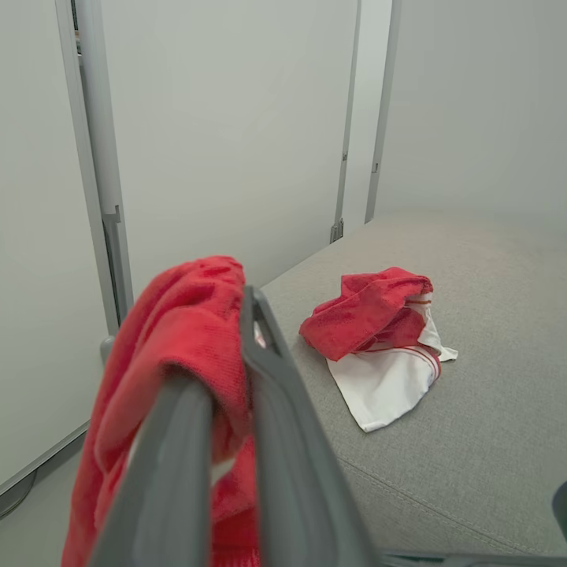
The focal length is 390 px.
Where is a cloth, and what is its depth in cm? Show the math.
Position in the image: (369, 329)
Opposite edges: (345, 275), (421, 396)
Size in the image = √((421 − 345)² + (396 − 275)²) = 143 px
True size ≈ 15.8 cm
Distance = focal length × true size / size in the image = 390 × 15.8 / 143 = 43.1 cm
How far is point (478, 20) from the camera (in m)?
1.100
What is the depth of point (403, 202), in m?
1.403
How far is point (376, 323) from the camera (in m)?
0.429
